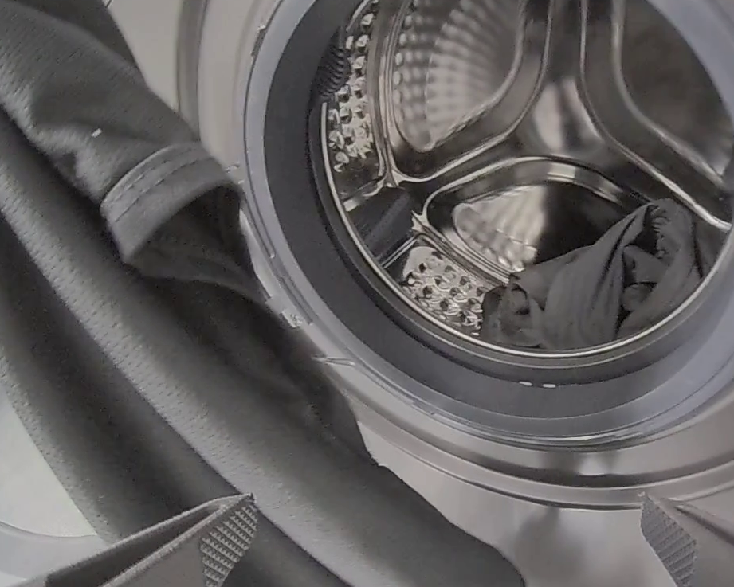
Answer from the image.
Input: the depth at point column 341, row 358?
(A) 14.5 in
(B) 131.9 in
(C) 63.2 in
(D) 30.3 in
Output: A
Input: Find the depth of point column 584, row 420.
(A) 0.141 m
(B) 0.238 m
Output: B
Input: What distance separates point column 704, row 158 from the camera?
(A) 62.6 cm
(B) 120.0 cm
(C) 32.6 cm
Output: C
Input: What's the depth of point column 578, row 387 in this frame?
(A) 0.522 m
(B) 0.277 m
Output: B
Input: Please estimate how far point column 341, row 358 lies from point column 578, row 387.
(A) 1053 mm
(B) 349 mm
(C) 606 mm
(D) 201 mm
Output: D
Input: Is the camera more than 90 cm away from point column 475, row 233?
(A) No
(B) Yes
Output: A
